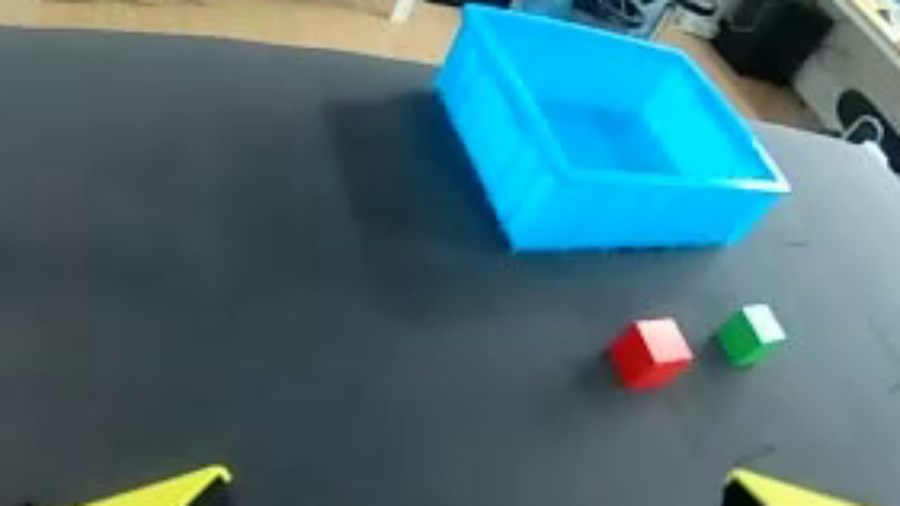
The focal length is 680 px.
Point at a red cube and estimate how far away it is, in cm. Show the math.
Location: (648, 353)
Edge pixels: (612, 371), (684, 335)
Size in the image = √((684 − 612)² + (371 − 335)²) = 80 px
Physical size ≈ 4.6 cm
Depth = focal length × physical size ÷ size in the image = 680 × 4.6 ÷ 80 = 39.1 cm
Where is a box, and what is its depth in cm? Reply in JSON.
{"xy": [613, 209], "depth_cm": 40.6}
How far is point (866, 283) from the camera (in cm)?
59.4
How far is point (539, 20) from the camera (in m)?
0.472
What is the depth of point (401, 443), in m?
0.289
